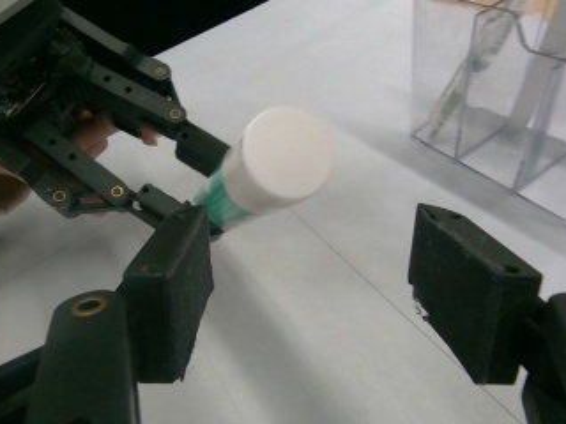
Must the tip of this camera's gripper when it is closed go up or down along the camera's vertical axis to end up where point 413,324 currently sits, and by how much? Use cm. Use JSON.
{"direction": "down", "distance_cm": 4.9}

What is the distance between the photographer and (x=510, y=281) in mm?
69

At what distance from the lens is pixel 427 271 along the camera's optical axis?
0.310 ft

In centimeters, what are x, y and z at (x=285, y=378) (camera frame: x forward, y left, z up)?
(18.4, -0.1, -8.0)

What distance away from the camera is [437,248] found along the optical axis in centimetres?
8.9

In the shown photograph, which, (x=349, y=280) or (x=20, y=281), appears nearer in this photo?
(x=349, y=280)

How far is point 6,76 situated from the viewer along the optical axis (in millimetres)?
153

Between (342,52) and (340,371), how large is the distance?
314mm

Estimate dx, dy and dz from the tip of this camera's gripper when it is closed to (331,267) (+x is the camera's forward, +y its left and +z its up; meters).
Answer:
(0.109, -0.021, -0.026)

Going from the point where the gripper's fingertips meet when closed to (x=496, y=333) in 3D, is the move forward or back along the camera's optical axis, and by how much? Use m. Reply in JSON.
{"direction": "back", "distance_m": 0.041}

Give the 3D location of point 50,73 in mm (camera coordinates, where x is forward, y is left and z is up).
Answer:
(161, 99, 59)

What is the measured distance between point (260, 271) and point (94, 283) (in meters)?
0.112

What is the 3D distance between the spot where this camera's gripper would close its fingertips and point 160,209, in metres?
0.077

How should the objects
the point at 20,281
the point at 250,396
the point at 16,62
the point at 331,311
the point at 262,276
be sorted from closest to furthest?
1. the point at 16,62
2. the point at 250,396
3. the point at 331,311
4. the point at 262,276
5. the point at 20,281

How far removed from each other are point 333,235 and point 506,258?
16.2 centimetres

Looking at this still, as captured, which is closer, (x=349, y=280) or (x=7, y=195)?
(x=349, y=280)

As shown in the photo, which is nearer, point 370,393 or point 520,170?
point 370,393

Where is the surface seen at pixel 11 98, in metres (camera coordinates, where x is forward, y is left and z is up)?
(0.153, 0.110, 0.046)

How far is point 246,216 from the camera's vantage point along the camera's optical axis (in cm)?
14.0

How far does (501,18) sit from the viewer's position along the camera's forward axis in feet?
0.573

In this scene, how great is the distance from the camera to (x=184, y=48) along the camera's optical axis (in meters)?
0.468

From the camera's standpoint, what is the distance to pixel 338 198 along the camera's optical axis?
10.06 inches

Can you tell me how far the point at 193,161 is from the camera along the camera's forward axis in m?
0.184

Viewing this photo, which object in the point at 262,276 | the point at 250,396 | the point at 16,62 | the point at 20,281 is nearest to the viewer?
the point at 16,62

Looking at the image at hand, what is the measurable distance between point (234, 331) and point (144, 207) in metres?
0.085
